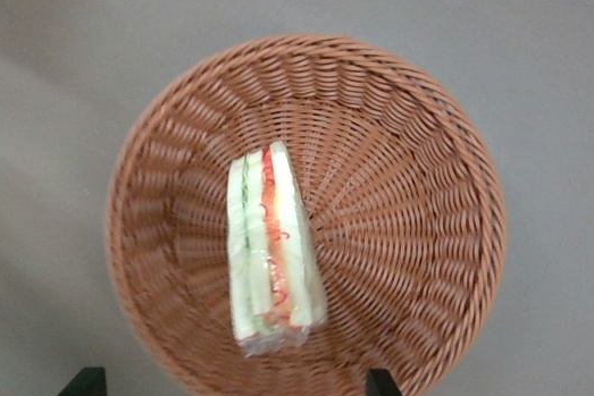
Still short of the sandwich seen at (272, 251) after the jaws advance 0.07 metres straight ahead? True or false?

true

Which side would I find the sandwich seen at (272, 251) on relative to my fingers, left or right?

right

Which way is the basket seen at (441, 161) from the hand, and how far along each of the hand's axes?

right 0.136 metres, then up 0.078 metres, then forward 0.171 metres

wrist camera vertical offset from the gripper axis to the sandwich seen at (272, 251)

up 0.021 metres

